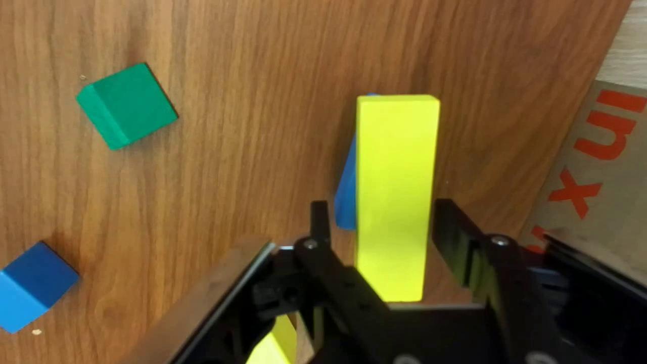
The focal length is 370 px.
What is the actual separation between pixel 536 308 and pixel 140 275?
209 millimetres

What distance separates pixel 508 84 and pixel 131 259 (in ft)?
0.729

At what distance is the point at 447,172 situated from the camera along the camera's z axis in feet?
0.635

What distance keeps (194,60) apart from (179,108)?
0.081 feet

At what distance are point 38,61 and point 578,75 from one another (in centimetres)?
25.3

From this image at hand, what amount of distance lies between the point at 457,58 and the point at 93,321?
25.9 centimetres

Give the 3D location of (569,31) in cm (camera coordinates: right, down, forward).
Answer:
(11.1, -6.8, 16.7)

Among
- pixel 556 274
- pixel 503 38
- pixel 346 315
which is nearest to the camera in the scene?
pixel 346 315

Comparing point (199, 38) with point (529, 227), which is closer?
point (199, 38)

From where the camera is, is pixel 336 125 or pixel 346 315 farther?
pixel 336 125

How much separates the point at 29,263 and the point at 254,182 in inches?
4.99

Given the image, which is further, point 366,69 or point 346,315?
point 366,69

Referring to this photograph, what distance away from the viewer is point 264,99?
7.08 inches

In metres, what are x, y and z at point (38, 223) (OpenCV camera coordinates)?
(-0.159, 0.022, 0.206)

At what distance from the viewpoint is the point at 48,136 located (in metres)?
0.187

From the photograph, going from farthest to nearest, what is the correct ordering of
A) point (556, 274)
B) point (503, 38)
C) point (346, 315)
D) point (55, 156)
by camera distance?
point (55, 156)
point (503, 38)
point (556, 274)
point (346, 315)

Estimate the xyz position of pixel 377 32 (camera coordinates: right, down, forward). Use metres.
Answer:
(0.024, -0.068, 0.168)

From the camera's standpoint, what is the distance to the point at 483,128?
185mm

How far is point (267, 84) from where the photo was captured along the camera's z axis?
177 millimetres

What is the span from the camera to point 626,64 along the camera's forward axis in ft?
0.583

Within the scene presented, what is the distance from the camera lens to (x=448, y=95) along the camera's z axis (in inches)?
7.03

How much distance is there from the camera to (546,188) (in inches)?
8.41

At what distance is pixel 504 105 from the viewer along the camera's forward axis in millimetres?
180
